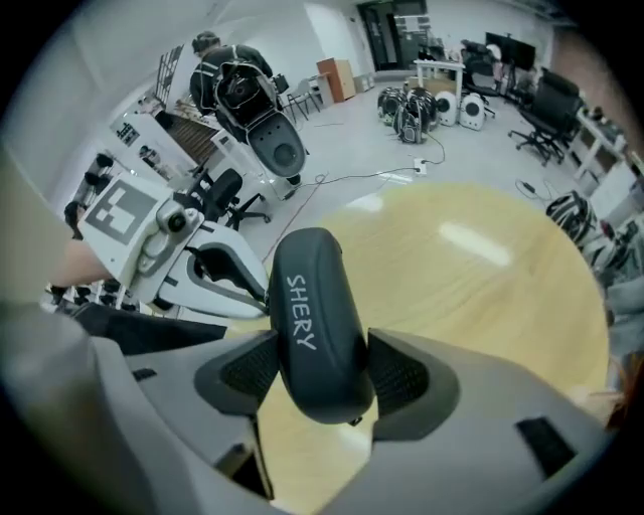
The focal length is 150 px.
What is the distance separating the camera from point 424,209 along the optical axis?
0.16 m

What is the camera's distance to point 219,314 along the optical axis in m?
0.11

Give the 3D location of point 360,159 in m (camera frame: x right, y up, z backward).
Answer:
(0.393, 0.938, -1.345)

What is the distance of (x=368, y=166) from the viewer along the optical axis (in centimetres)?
126.4

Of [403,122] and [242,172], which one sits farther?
[242,172]

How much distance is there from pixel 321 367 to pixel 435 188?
0.772ft

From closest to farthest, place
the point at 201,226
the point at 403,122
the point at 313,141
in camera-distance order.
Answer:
the point at 201,226 → the point at 403,122 → the point at 313,141

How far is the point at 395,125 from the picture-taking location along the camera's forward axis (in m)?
1.16

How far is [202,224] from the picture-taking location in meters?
0.14

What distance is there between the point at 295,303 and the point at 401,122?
1801 millimetres

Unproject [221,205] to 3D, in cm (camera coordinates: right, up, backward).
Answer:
(-75.9, 36.7, -101.3)

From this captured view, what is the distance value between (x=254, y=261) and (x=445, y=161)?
165.9 centimetres

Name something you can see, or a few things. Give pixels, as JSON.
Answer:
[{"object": "round yellow desk", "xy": [474, 263]}, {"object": "glasses case", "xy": [317, 322]}]

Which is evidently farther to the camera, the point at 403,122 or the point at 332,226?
the point at 403,122

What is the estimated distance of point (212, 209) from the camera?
980mm

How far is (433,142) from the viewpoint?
1128mm

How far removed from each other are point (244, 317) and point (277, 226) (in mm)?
1299

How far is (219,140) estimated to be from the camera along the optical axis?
1.62 m
